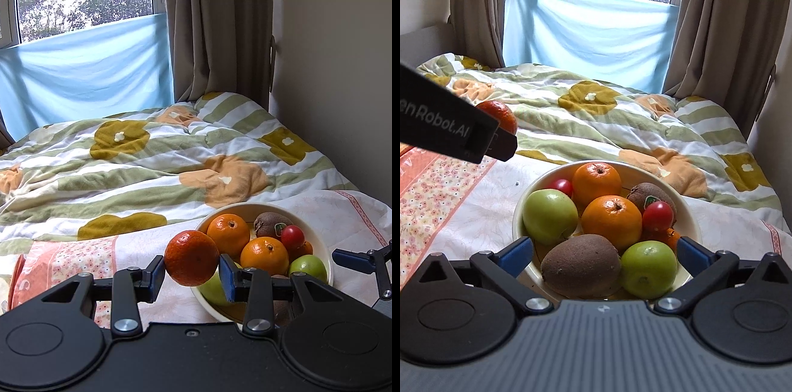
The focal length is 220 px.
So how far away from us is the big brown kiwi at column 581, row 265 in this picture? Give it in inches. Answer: I'd say 6.5in.
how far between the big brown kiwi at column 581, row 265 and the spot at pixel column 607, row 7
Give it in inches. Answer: 57.7in
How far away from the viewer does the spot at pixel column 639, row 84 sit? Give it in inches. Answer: Estimated at 51.0in.
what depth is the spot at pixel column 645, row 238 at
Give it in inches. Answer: Its depth is about 8.4in.
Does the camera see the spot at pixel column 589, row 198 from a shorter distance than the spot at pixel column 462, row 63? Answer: Yes.
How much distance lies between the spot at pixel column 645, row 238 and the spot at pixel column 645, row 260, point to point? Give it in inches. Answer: Approximately 1.5in.
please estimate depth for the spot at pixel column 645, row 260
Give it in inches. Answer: Roughly 7.0in from the viewpoint.
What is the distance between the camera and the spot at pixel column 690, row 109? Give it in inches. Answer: About 38.1in.
